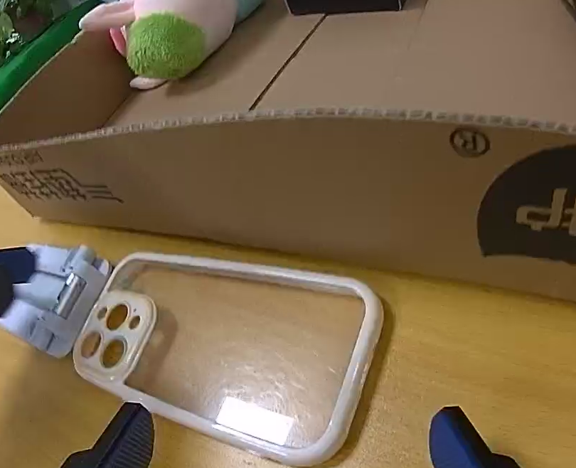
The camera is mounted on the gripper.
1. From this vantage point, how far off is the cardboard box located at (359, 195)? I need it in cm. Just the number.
13.4
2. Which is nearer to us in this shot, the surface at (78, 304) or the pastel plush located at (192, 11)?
surface at (78, 304)
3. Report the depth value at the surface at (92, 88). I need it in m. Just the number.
0.346
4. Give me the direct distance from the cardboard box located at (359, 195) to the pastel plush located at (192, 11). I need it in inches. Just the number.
9.9
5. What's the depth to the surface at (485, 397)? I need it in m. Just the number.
0.132
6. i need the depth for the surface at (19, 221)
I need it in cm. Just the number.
34.6
